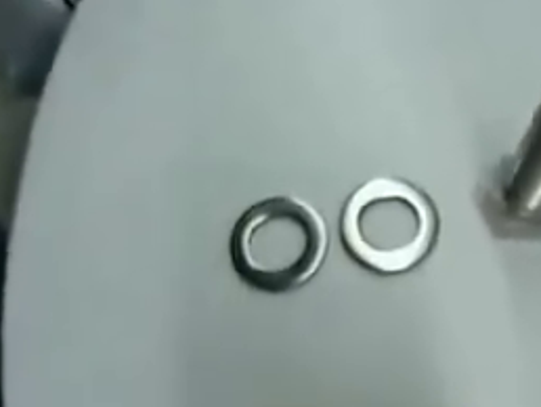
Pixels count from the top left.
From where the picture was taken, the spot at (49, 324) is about 17cm away.
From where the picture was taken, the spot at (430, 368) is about 13cm away.
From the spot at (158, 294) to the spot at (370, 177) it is 9cm.
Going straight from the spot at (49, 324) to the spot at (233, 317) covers 8cm.
